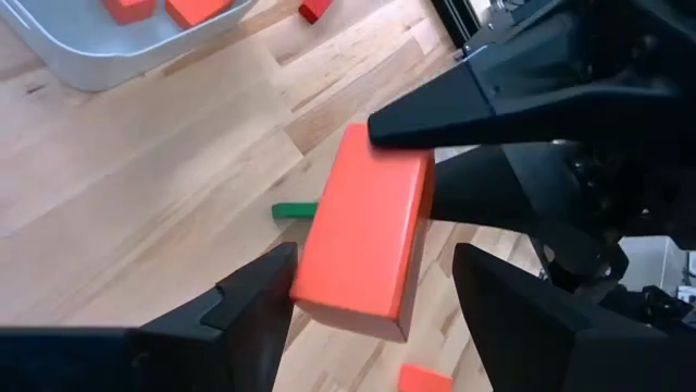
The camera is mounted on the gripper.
Input: to reach the orange-coral block at [359, 240] the gripper should move how much each direction in its frame
Output: left by 0.3 inches; up by 0.4 inches; back by 0.3 inches
